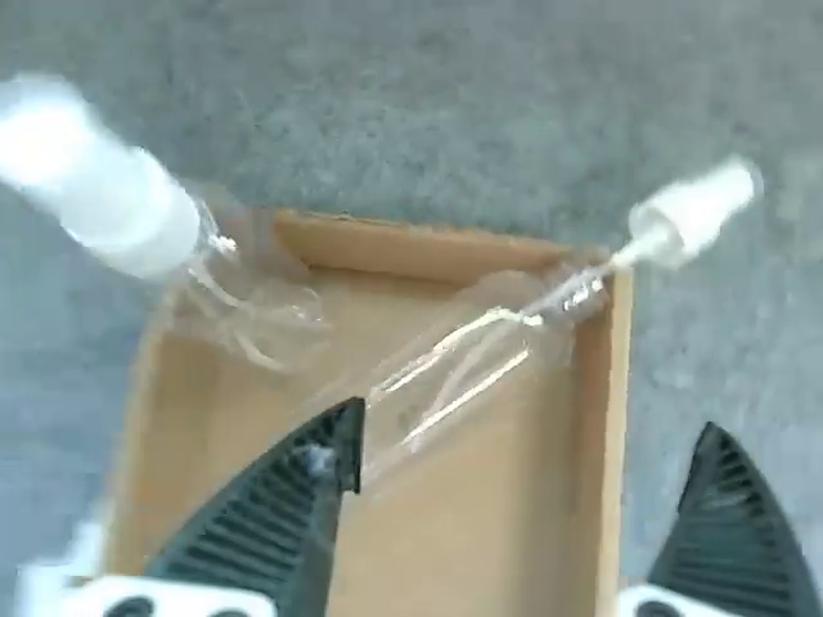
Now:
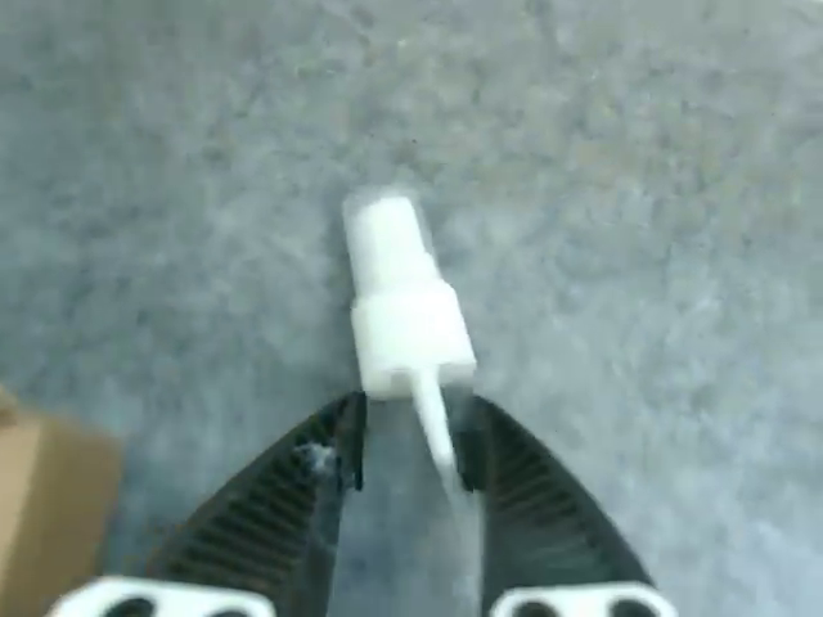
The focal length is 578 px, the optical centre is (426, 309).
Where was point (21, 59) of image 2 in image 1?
[540, 103]
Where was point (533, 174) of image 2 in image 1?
out of view
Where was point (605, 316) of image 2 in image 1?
out of view
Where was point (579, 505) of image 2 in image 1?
on the gripper
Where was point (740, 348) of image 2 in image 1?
out of view
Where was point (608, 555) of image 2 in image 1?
on the gripper
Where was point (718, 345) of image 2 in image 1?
out of view
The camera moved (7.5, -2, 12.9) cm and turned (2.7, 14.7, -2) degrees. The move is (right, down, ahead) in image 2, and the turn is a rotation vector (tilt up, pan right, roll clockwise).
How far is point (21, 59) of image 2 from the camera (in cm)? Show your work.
Same point in image 1: (540, 103)
Lens distortion: small
Without the rotation = (540, 103) rotated by (-2.7, -14.7, 2) degrees = (396, 138)
Disparity in x = 396 - 21 = 375 px
Pixels from centre = 396 - 426 = -30 px
Depth = (focal length × move right - pixels from centre × move ahead) / disparity = (578 × 7.5 - (-30) × 12.9) / 375 = (4335 - (-387)) / 375 = 4722 / 375 = 12.6 cm
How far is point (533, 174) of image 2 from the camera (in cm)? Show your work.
Same point in image 1: out of view, so can't triangulate
Depth by eye ≈ 13.9 cm
